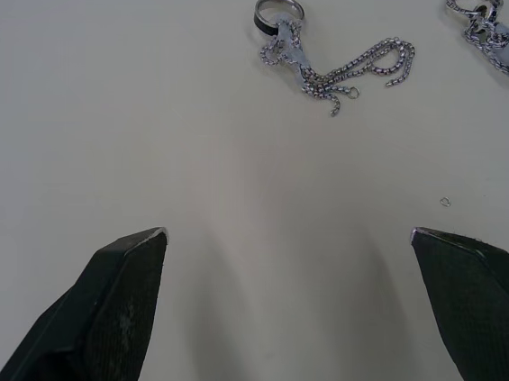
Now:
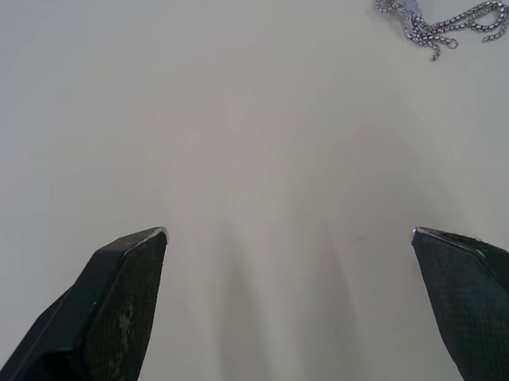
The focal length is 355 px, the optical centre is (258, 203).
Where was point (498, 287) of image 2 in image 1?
on the gripper
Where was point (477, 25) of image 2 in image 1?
[378, 69]
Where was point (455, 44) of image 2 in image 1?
[356, 93]
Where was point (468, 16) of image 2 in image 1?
[366, 59]
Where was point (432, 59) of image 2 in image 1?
[332, 115]
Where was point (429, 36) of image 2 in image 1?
[325, 87]
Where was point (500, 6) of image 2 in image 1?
[399, 44]
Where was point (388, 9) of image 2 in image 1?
[275, 61]
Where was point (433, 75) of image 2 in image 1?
[335, 133]
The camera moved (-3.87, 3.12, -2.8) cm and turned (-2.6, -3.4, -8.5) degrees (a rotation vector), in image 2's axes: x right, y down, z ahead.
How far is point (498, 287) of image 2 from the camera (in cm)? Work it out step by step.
Match in image 1: it moves with the camera, so can't triangulate
Depth by eye ≈ 6.5 cm
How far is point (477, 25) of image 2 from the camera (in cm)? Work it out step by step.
Match in image 1: (378, 69)
Lens distortion: small
With the camera's turn undone = (378, 69) rotated by (2.6, 3.4, 8.5) degrees = (425, 69)
Shift in x = 425 - 477 = -52 px
Pixels from centre = 425 - 258 = 167 px
Depth = (focal length * move right - pixels from centre * move ahead) / shift = (355 * (-3.87) - 167 * (-2.8)) / (-52) = (-1373.85 - (-467.6)) / (-52) = -906.25 / (-52) = 17.4 cm
